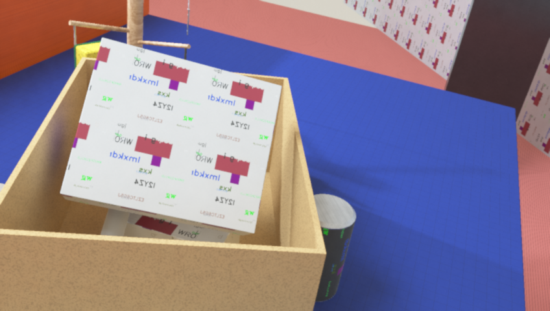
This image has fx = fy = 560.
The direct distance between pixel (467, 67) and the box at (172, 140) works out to 2398 millimetres.
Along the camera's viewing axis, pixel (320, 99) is 1222 millimetres out.
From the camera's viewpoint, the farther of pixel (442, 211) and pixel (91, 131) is pixel (442, 211).
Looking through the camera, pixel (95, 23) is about 1342 millimetres away.
